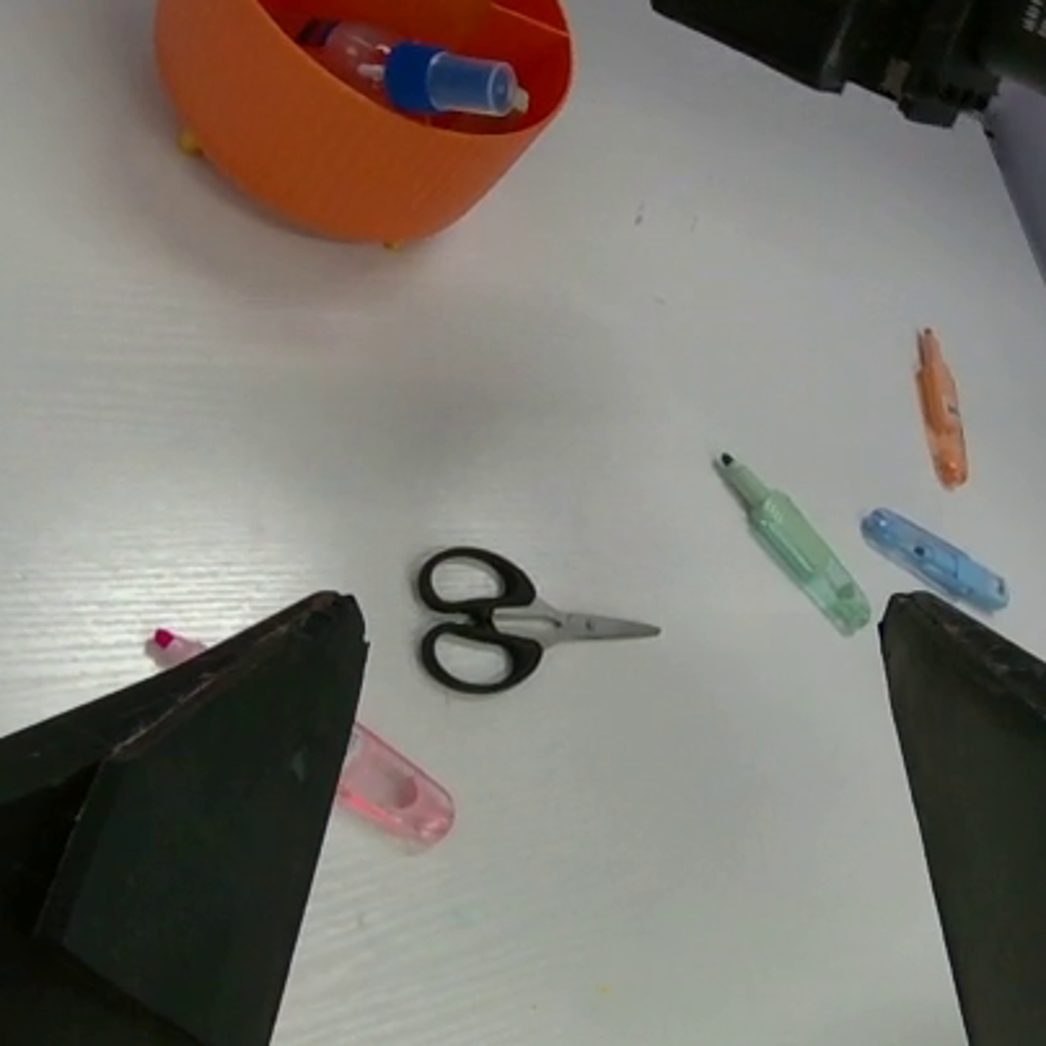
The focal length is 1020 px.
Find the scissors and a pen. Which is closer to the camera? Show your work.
Scissors: at (511, 604), depth ≈ 40.7 cm
Pen: at (783, 526), depth ≈ 51.6 cm
Depths: 40.7 < 51.6
Closer: scissors
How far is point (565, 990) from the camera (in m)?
0.36
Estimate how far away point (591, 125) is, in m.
0.56
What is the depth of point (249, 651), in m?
0.12
